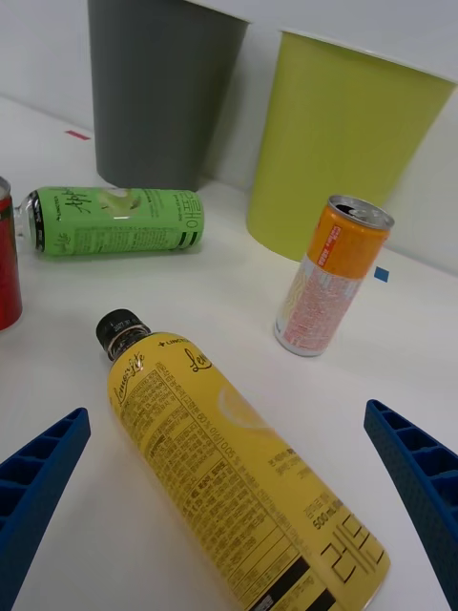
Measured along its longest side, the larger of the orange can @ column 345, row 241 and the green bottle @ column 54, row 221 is the green bottle.
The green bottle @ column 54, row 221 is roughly 61 mm across.
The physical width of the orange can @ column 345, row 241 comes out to 48 mm.
